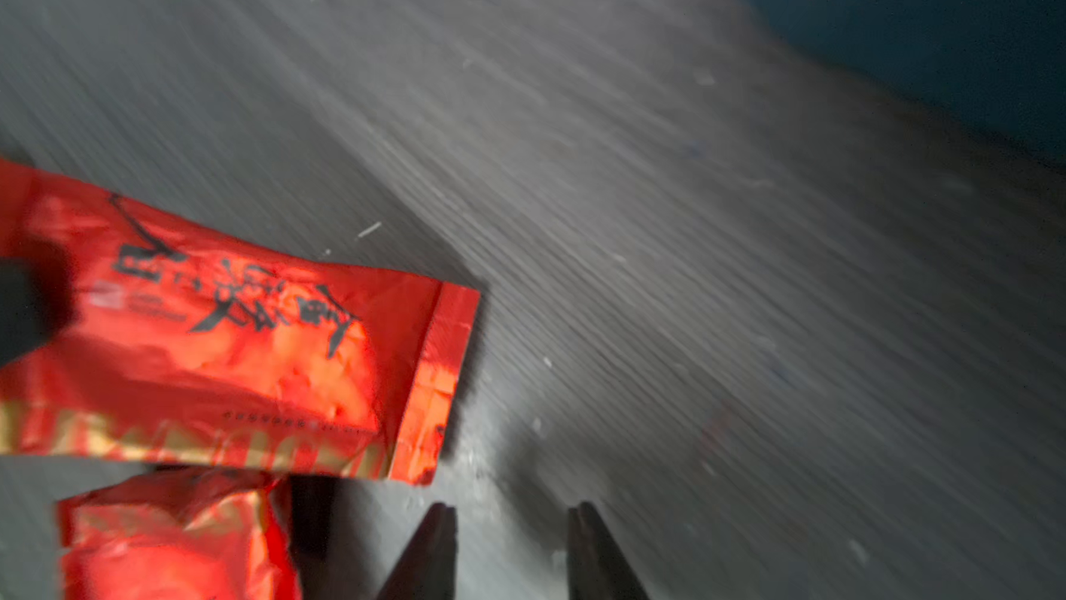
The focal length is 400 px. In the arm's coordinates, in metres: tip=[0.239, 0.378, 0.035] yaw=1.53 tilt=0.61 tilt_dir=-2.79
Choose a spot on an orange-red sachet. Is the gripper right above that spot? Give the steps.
Orange-red sachet: at (222, 352)
Where the gripper would land: (542, 490)
Error right in the image ≈ -0.061 m
Error up in the image ≈ 0.037 m
Image right, in the arm's axes = (cos(yaw), sin(yaw)) = (cos(1.53), sin(1.53)) = (0.041, 0.999)
Image up, in the arm's axes = (-sin(yaw), cos(yaw)) = (-0.999, 0.041)
Move = error right × image right + error up × image up = -0.061 × (0.041, 0.999) + 0.037 × (-0.999, 0.041) = (-0.039, -0.059) m
Goal = tip + move = (0.239, 0.378) + (-0.039, -0.059) = (0.200, 0.319) m
Distance to move = √((-0.039)² + (-0.059)²) = 0.071 m
Lined up (within 0.02 m)? 0.071 ≥ 0.02, so no
